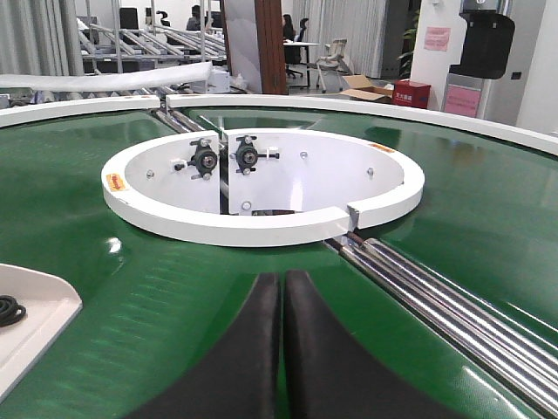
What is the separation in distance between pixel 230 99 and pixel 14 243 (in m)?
1.137

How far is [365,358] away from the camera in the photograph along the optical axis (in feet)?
0.252

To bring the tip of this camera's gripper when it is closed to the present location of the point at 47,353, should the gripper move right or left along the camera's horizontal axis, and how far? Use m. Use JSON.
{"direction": "left", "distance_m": 0.232}

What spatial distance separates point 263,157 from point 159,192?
30.8 centimetres

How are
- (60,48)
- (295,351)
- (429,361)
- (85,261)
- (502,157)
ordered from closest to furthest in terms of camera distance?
1. (295,351)
2. (429,361)
3. (85,261)
4. (502,157)
5. (60,48)

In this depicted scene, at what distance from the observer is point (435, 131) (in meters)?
1.419

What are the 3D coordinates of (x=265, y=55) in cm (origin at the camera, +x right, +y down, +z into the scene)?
(-6.5, -65.8, 203.6)

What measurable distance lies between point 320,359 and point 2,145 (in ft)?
3.973

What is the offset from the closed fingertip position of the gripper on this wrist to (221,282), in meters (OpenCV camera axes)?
(-0.075, 0.084, 0.441)

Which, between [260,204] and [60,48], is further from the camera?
[60,48]

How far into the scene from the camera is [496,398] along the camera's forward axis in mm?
407

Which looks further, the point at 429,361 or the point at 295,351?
the point at 429,361

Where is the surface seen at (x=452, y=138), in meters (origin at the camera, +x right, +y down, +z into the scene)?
(0.538, -0.175, 1.343)

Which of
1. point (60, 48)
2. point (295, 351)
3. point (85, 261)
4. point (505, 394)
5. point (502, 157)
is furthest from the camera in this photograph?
point (60, 48)

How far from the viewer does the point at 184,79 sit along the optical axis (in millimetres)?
1975

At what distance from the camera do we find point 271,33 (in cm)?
201.0

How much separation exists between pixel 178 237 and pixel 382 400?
2.007 feet

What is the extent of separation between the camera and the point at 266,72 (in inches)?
81.62

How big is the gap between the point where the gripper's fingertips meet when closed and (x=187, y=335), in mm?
380

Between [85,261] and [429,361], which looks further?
[85,261]

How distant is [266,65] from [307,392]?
2097 mm

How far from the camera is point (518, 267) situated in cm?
63.3

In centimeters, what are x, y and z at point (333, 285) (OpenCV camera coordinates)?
(7.2, 11.9, 56.9)

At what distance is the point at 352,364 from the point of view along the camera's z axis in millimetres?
73

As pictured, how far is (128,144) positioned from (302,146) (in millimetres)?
454

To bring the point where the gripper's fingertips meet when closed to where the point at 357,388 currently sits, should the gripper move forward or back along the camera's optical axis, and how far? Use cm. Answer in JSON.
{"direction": "back", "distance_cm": 5.5}

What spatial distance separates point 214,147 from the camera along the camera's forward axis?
109.7 cm
